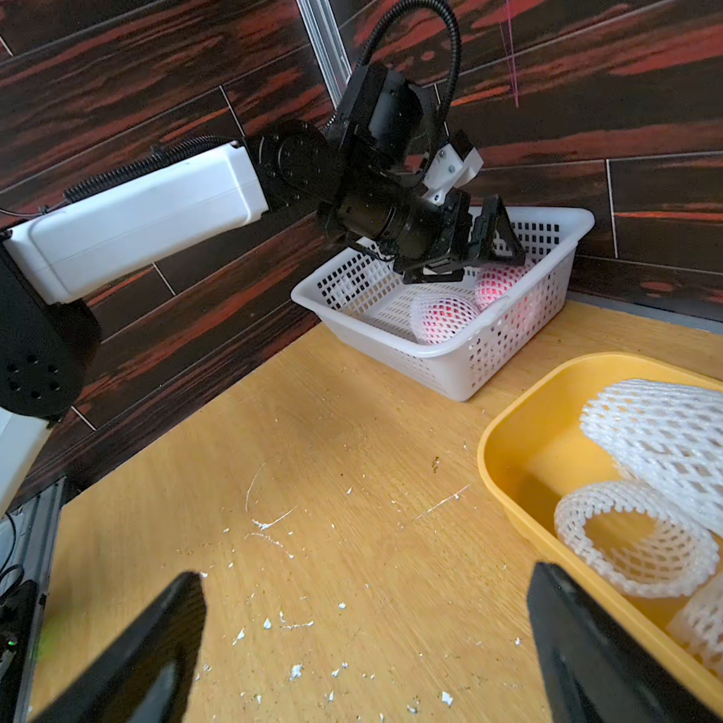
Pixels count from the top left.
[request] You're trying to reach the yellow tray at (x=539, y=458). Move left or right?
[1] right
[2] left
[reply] 1
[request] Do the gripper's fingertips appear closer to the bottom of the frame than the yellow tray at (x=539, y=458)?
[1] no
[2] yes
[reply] 2
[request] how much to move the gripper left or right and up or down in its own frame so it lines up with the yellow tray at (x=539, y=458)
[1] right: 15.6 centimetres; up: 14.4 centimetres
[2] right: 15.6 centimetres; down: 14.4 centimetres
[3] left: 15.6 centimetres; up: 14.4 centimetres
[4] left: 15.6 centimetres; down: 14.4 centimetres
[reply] 2
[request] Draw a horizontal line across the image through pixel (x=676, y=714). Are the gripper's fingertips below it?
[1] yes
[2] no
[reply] 2
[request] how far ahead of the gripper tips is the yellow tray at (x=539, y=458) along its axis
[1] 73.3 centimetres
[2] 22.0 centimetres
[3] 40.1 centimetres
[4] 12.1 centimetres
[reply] 2
